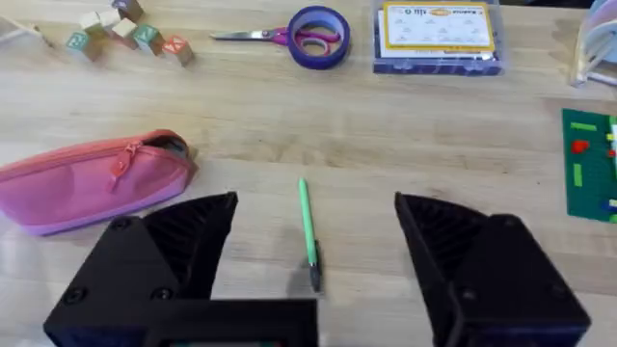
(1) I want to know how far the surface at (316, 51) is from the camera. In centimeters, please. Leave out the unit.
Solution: 56
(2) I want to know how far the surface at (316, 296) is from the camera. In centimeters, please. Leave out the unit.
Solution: 43
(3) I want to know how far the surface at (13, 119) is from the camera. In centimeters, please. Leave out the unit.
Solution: 53
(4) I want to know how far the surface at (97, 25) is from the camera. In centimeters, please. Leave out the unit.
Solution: 57
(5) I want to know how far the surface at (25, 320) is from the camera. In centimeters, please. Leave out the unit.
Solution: 42
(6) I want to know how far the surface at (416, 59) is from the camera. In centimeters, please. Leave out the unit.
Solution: 51
